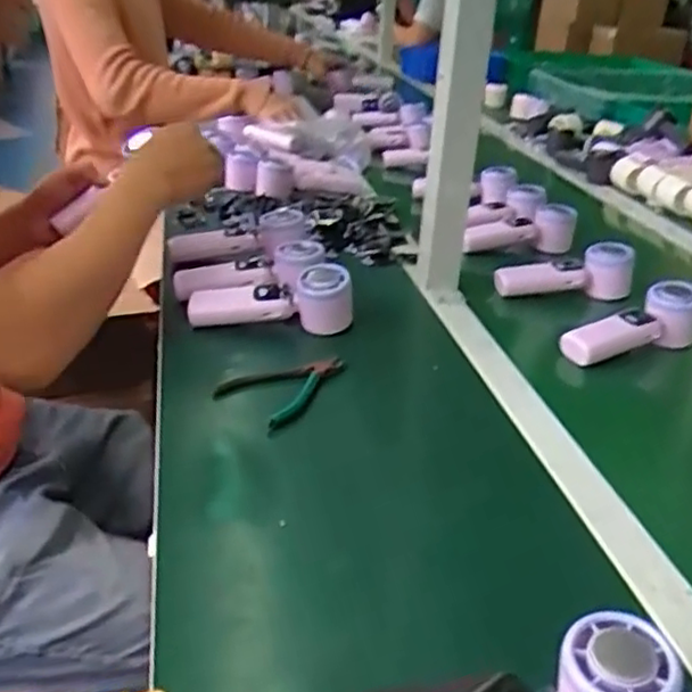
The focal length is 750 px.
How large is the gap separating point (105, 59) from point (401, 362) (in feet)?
3.043

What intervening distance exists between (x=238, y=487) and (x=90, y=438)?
0.402 metres

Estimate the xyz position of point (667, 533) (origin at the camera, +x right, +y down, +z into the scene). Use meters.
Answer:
(0.491, 0.286, 1.131)

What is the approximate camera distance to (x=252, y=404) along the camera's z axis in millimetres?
662

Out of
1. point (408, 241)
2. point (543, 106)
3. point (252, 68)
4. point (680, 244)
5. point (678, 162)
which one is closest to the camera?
point (408, 241)

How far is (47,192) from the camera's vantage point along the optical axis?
89.3 centimetres

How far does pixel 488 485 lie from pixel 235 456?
0.223 meters

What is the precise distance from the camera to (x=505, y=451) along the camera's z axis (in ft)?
2.163

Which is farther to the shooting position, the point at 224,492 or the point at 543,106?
the point at 543,106

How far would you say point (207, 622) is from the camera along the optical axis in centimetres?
51.8

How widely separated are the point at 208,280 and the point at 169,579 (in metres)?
0.392

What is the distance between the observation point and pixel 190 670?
0.518 m

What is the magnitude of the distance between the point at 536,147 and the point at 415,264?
2.656 feet

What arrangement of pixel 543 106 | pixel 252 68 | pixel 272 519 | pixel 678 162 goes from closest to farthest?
pixel 272 519, pixel 678 162, pixel 543 106, pixel 252 68

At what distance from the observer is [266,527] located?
1.713ft

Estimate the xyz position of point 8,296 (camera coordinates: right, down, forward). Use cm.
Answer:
(-28.7, -4.2, 64.2)

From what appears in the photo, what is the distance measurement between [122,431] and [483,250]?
1.746 ft

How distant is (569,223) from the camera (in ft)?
3.333

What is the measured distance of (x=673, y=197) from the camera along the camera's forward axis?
120.8 centimetres

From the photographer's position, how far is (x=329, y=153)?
1352mm

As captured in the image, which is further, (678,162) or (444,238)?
(678,162)

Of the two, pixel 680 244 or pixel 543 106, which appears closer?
pixel 680 244

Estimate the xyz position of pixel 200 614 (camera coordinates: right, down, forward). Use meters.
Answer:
(-0.100, 0.184, 0.517)
